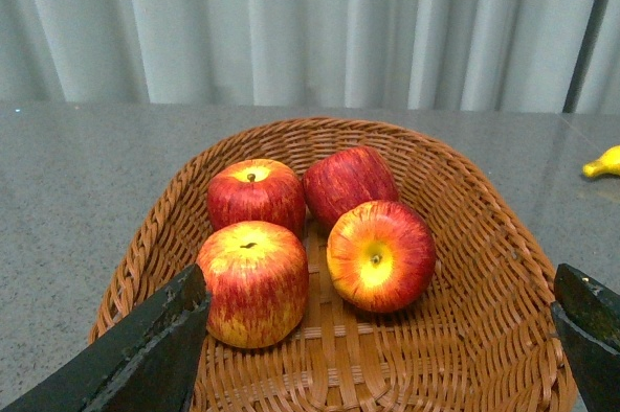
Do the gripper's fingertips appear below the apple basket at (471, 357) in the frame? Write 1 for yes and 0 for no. 0
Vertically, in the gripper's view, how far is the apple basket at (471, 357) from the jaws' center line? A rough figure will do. 14 centimetres down
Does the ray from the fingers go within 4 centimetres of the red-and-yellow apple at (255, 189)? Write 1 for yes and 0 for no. 0
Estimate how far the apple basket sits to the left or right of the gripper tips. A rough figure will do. 7 centimetres to the right
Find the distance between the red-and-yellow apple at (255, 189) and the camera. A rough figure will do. approximately 29 centimetres
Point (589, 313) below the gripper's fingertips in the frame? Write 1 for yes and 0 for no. 1
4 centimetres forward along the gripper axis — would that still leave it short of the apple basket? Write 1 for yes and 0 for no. 1
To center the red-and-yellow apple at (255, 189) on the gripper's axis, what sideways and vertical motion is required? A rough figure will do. 6 centimetres to the left, 8 centimetres down
